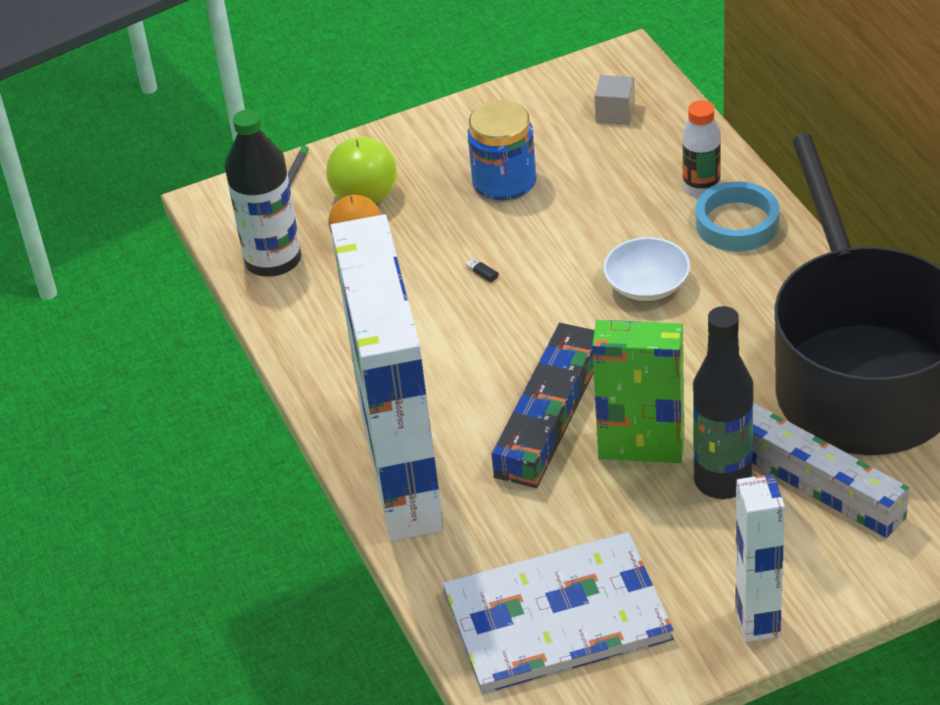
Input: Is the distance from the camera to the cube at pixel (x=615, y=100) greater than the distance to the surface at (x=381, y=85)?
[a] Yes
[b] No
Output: [b]
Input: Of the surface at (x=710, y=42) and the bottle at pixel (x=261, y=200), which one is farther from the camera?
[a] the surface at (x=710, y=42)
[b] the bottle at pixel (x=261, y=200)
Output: [a]
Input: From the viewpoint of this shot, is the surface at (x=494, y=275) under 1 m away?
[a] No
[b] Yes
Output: [a]
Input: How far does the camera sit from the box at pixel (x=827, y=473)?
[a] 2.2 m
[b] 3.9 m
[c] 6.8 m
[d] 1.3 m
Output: [a]
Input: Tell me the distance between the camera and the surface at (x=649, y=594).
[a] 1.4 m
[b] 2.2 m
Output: [b]
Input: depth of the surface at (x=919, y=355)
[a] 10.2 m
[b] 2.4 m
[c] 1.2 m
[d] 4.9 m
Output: [b]
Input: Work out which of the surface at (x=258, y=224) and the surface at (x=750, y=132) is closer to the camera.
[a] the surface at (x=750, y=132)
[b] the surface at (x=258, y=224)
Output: [b]
